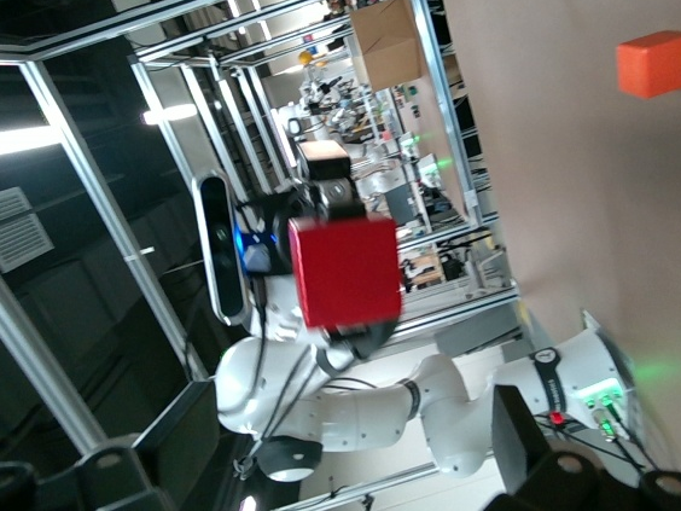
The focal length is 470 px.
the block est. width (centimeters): 5.3
